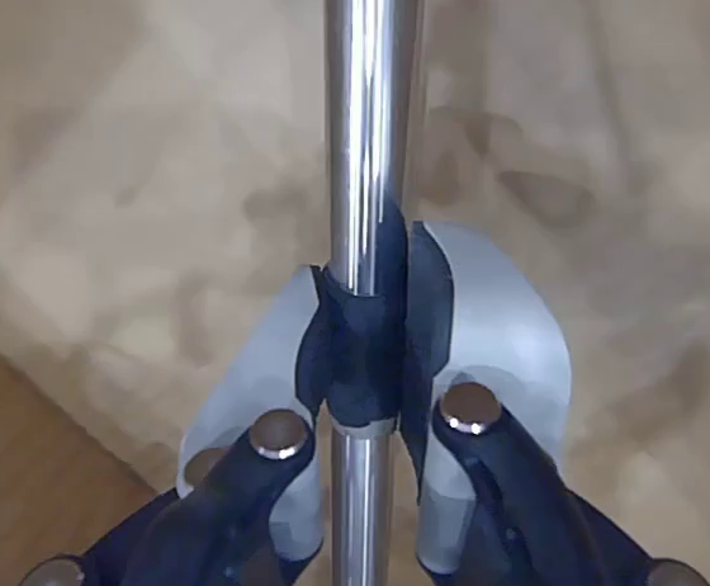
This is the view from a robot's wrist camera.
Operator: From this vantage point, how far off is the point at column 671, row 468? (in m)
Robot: About 0.179 m.
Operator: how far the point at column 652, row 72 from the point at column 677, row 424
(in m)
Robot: About 0.099 m, straight-line.
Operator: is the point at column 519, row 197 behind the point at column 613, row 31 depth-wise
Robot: Yes
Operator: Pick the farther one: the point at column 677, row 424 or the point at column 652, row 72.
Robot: The farther one is the point at column 677, row 424.
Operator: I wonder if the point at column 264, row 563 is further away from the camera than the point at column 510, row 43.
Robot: No
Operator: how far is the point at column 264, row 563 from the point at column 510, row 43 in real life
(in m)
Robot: I'd say 0.112 m.
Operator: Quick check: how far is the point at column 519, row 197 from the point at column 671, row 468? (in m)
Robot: Close to 0.096 m.
